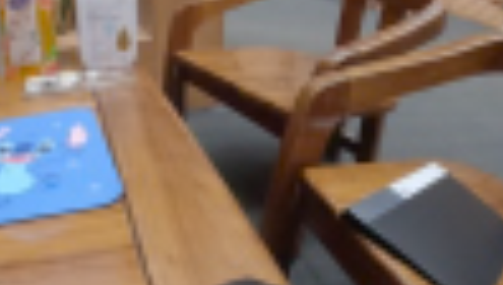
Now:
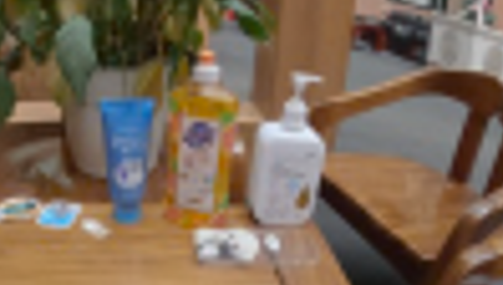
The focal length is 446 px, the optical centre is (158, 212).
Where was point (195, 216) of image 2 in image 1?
[28, 70]
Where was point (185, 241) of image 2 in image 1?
[17, 88]
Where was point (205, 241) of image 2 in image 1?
[32, 83]
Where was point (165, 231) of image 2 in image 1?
[3, 87]
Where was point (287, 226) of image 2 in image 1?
[112, 67]
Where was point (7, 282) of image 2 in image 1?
out of view
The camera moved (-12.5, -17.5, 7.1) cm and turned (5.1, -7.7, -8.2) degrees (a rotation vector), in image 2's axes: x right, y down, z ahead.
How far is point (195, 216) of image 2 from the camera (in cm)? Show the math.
In image 1: (28, 70)
Lens distortion: too large to triangulate
Depth ≈ 57.1 cm
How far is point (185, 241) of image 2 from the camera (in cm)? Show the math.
In image 1: (17, 88)
Lens distortion: too large to triangulate
Depth ≈ 55.1 cm
